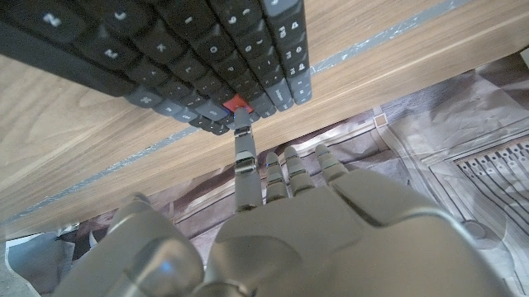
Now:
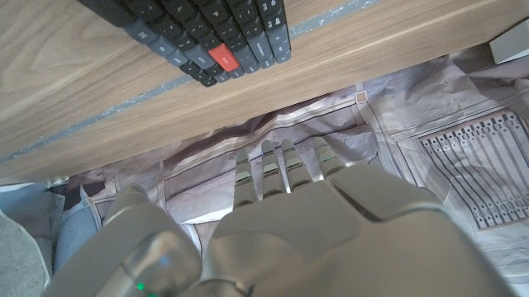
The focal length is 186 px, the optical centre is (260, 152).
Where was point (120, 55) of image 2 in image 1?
[123, 117]
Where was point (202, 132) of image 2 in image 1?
[212, 169]
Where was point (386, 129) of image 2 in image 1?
[415, 154]
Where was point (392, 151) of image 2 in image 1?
[426, 178]
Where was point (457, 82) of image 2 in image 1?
[491, 97]
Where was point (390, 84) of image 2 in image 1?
[411, 104]
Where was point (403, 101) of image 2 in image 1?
[429, 121]
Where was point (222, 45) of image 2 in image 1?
[236, 96]
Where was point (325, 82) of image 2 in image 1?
[341, 110]
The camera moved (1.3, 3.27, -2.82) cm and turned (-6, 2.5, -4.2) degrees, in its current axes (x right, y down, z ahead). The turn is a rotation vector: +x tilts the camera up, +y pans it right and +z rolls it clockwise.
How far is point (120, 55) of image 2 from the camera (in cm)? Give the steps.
Same point in image 1: (123, 117)
Lens distortion: small, but non-square pixels can throw off triangulation
Depth ≈ 17.8 cm
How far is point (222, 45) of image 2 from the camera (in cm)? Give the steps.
Same point in image 1: (236, 96)
Lens distortion: small, but non-square pixels can throw off triangulation
Depth ≈ 16.9 cm
